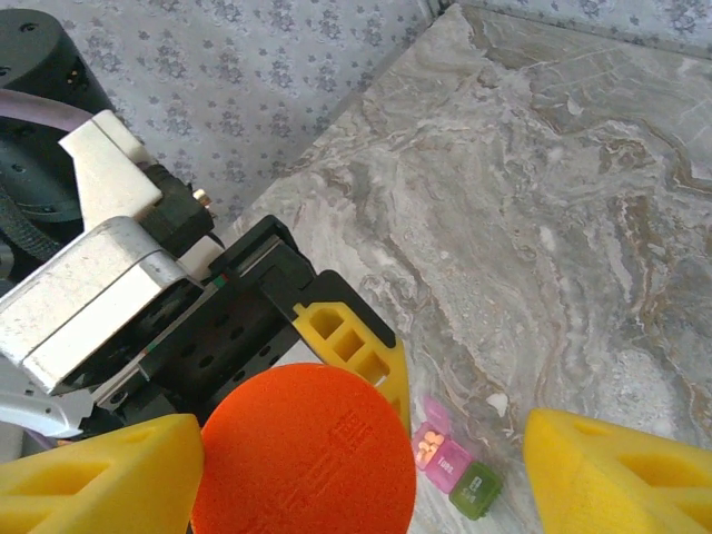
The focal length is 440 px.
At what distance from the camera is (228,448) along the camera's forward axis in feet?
0.302

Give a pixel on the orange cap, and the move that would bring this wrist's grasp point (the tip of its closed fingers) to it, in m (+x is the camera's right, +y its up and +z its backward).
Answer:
(306,451), offset (-0.012, -0.004, 0.001)

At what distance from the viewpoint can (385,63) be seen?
2.672 ft

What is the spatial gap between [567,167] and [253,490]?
1.635ft

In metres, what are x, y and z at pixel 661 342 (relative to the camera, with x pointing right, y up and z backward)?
(0.258, -0.063, -0.365)

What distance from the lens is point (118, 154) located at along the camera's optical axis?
11.6 cm

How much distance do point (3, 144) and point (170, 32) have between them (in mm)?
566

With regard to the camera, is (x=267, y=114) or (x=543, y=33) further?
(x=267, y=114)

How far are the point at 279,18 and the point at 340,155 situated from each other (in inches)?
9.14

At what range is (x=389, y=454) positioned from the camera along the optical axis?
0.308 feet

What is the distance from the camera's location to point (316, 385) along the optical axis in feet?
0.318

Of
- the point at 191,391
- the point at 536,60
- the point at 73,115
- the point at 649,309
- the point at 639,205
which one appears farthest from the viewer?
the point at 536,60

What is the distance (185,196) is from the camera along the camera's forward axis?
118mm

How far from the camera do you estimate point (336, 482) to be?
9.1 cm

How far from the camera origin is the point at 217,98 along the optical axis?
694 mm

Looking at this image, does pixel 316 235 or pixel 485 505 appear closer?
pixel 485 505

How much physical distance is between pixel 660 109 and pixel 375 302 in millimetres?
376

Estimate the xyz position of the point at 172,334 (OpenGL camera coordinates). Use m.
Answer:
(-0.068, -0.025, -0.160)
